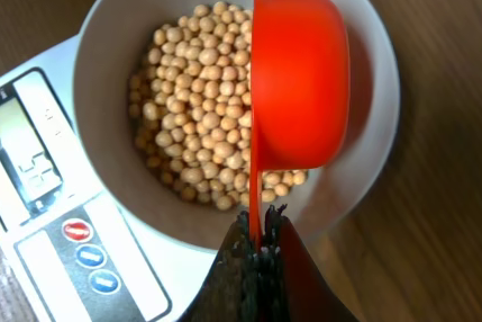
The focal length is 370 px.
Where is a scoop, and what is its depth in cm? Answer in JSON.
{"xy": [300, 44], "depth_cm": 10.4}
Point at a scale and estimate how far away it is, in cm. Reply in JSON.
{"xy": [100, 269], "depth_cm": 18.0}
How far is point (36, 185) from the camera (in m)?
0.18
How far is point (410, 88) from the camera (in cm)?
22.9
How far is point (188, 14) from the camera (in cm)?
17.1
